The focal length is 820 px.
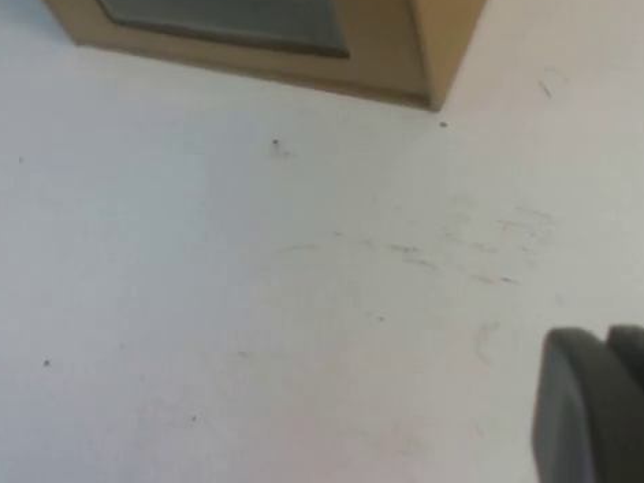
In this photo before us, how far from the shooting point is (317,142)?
0.514 m

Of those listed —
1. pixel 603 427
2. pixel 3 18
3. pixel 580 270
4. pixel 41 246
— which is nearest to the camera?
pixel 603 427

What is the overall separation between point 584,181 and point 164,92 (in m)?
0.287

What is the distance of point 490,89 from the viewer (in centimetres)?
50.0

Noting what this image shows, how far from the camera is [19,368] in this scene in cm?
48.4

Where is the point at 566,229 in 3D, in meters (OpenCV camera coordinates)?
(0.128, -0.007, 0.441)

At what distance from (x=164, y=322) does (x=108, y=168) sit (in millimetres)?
132

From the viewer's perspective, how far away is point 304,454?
1.356ft

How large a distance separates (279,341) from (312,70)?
17.6cm

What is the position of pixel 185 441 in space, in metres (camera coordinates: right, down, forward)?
(-0.072, 0.105, 0.433)

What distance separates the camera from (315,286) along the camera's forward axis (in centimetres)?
46.1

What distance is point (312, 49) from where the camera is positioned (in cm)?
49.7

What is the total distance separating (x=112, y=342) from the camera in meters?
0.476

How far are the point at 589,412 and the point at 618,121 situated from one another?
1.378ft

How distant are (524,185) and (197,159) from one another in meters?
0.206

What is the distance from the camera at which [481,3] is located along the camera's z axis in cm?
52.3

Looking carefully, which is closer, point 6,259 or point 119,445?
point 119,445

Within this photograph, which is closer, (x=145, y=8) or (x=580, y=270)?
(x=580, y=270)

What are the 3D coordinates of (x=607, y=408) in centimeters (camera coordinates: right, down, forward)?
(2.5, 1.4, 7.3)

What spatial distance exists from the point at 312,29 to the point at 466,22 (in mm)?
97

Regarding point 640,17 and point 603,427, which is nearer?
point 603,427

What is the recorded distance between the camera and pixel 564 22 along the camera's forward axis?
20.15 inches

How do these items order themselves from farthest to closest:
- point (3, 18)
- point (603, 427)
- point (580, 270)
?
point (3, 18), point (580, 270), point (603, 427)
